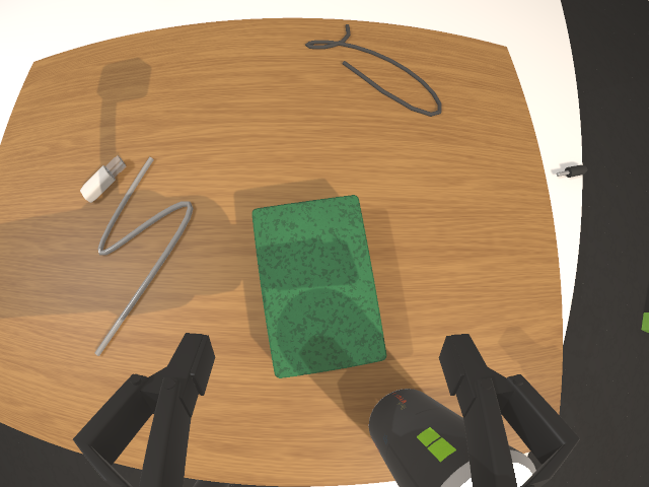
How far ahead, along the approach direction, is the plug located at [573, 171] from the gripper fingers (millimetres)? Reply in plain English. About 170mm.
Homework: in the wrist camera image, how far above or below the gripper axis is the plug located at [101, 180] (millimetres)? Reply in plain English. Target offset 38mm up.
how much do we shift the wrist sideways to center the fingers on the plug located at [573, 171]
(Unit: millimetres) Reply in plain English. Around 249mm right.
